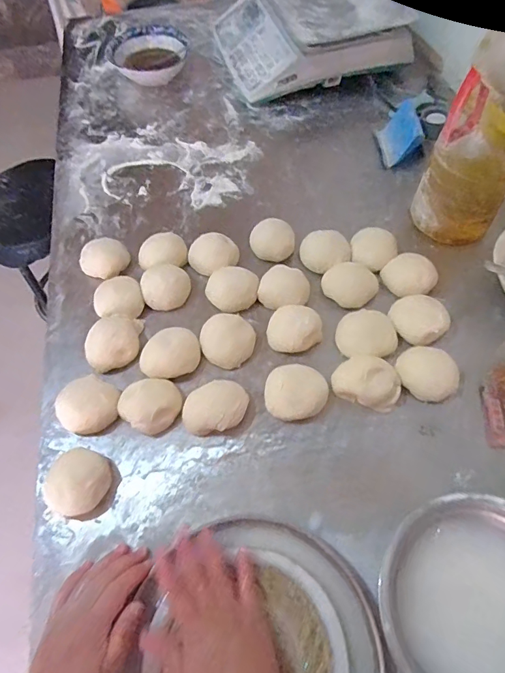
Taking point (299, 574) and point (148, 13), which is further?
point (148, 13)

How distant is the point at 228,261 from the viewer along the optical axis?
632mm

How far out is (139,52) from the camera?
924mm

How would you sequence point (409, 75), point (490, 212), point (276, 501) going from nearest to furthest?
point (276, 501)
point (490, 212)
point (409, 75)

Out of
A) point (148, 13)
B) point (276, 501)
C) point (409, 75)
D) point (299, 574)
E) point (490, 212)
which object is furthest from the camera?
point (148, 13)

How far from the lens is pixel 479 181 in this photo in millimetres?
551

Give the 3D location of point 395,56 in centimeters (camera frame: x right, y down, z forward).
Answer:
(28.2, -55.4, 83.8)

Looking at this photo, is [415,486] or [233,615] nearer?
[233,615]

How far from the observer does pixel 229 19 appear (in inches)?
38.28

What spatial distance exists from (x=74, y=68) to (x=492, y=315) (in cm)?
99.5

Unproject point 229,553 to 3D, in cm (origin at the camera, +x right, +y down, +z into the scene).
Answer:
(-2.3, 21.8, 42.5)

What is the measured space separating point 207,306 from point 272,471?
0.812 feet

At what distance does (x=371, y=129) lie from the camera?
82.9 cm

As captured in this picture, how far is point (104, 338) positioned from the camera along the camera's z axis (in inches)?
21.98

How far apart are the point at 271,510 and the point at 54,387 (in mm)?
329

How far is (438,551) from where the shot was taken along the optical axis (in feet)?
1.348

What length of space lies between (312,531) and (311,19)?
0.920 meters

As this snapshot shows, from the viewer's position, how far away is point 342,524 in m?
0.469

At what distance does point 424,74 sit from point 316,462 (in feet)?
2.647

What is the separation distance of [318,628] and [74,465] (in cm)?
29.9

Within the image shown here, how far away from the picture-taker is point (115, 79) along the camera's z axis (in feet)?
3.022

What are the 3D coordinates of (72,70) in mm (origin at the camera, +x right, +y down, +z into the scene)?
(-403, -595, 947)
